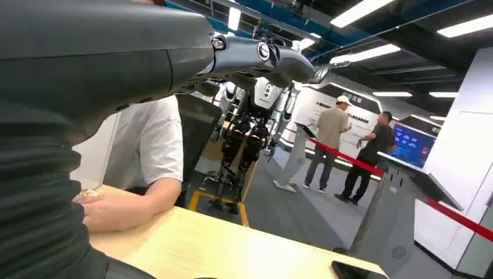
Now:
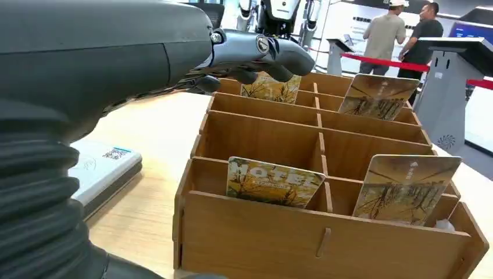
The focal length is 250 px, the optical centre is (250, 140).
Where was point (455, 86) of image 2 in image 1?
[407, 202]
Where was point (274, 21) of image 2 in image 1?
[254, 107]
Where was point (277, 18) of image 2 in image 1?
[258, 106]
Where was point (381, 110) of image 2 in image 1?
out of view
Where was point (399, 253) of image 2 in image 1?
out of view
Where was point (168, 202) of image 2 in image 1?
out of view
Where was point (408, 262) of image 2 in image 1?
out of view
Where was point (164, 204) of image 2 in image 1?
out of view
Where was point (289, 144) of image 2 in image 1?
out of view
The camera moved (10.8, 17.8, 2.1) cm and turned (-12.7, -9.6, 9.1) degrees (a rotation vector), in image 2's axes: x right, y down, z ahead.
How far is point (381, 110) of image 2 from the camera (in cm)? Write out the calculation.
Match in image 1: out of view, so can't triangulate
Depth: about 18.7 cm
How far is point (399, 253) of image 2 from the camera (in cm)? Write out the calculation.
Match in image 1: out of view, so can't triangulate
Depth: about 13.9 cm
